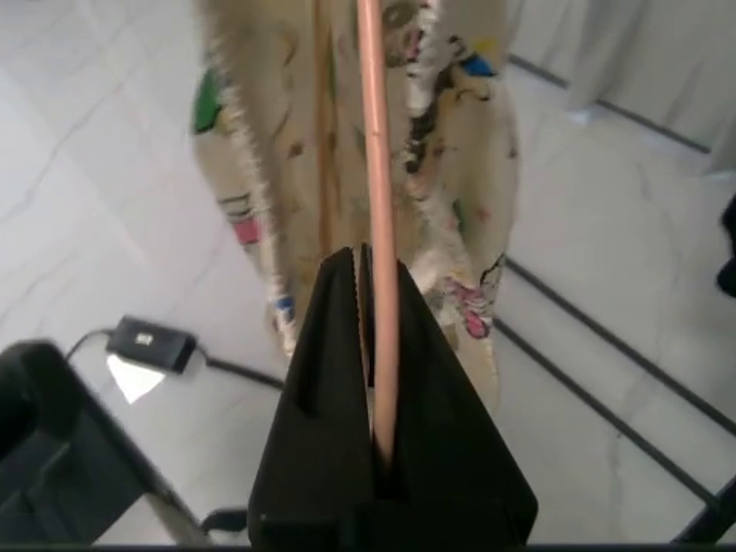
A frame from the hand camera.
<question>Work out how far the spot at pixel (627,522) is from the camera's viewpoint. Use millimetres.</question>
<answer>938mm</answer>
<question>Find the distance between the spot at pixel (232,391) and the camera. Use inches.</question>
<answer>44.4in</answer>
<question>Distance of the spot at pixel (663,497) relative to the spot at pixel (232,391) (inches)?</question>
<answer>34.6in</answer>
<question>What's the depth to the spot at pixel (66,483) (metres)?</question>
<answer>0.386m</answer>
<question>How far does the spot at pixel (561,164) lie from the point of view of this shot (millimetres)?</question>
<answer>1414mm</answer>
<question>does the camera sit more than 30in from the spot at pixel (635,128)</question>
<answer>yes</answer>
